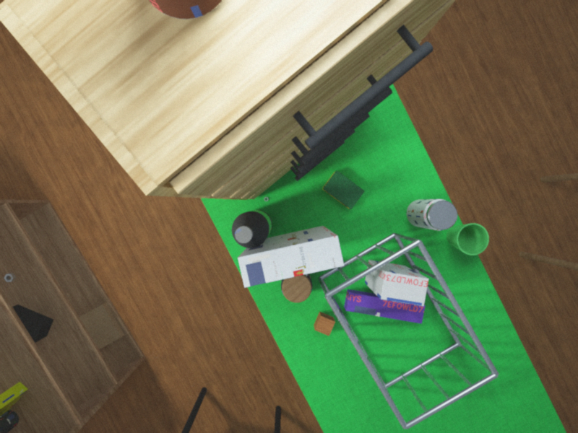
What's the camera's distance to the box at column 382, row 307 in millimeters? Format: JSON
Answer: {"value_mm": 935}
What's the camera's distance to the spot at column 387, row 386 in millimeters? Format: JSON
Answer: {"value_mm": 968}
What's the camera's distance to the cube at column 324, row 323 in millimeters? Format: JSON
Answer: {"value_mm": 936}
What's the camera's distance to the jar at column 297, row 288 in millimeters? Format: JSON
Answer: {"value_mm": 859}
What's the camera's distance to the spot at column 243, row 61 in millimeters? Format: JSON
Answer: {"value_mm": 277}
